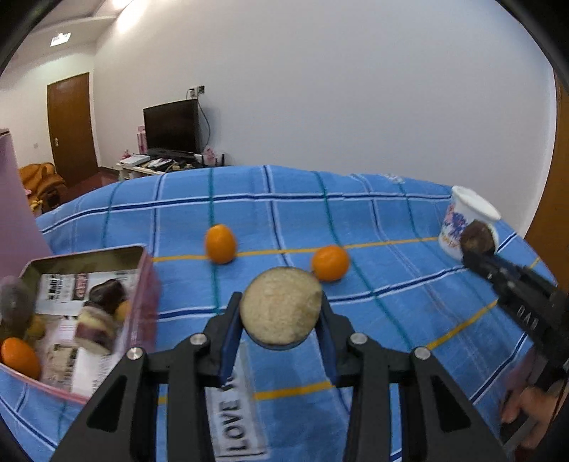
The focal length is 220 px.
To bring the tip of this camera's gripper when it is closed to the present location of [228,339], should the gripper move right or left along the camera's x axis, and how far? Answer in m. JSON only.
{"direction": "left", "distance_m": 0.020}

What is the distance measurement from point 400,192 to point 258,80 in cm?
131.0

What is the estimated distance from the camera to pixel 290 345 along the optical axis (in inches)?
3.40

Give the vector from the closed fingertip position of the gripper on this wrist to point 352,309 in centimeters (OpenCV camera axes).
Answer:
(7.1, 2.9, 6.2)

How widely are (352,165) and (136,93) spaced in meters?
2.45

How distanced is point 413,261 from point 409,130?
3.469 feet

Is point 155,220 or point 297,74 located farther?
point 297,74

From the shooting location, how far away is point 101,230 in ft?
0.75

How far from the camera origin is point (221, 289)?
0.20 meters

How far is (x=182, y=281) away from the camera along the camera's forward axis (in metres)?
0.21

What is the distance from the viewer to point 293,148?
1.29m

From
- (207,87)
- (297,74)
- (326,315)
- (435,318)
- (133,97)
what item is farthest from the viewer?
(133,97)

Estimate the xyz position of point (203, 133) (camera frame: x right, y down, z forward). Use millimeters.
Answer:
(-597, -879, 1519)

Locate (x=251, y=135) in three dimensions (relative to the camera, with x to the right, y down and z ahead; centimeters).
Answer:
(-18.5, -74.6, 137.7)

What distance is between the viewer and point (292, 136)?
1.25 meters

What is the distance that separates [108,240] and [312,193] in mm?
292

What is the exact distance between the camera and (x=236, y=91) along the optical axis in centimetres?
123.3

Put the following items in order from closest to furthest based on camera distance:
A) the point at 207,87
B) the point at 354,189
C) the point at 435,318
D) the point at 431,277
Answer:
1. the point at 435,318
2. the point at 431,277
3. the point at 354,189
4. the point at 207,87

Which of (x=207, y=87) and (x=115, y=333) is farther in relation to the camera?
(x=207, y=87)

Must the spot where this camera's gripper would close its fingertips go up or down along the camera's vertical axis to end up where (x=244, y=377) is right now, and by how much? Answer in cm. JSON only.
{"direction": "down", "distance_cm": 6.3}

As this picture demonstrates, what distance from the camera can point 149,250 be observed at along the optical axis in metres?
0.24

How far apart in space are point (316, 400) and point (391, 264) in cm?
19.2

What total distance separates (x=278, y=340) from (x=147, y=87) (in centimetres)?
260.8

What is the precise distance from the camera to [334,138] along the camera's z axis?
114.4cm

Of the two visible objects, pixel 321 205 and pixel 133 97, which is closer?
pixel 321 205

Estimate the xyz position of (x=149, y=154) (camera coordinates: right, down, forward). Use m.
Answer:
(-1.272, -0.880, 1.756)

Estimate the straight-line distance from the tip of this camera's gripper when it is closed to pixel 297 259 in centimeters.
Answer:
12.1
